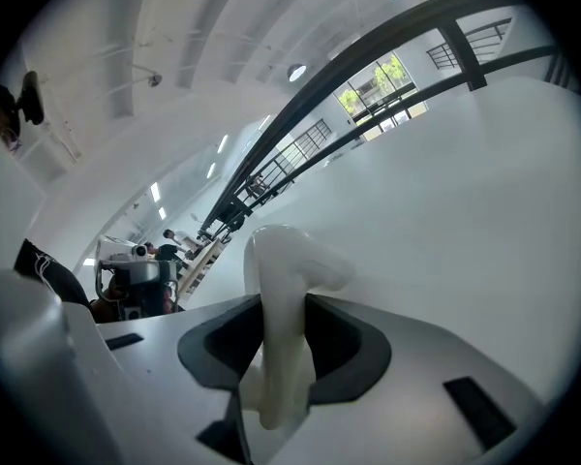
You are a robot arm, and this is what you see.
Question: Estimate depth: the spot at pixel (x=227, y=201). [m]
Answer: Roughly 1.3 m

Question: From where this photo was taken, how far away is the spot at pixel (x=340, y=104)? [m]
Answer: Roughly 5.1 m

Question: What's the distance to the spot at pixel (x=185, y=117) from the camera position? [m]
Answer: Roughly 2.5 m

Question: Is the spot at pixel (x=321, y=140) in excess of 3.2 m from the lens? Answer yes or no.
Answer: Yes

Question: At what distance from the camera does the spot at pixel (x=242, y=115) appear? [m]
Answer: Roughly 3.7 m

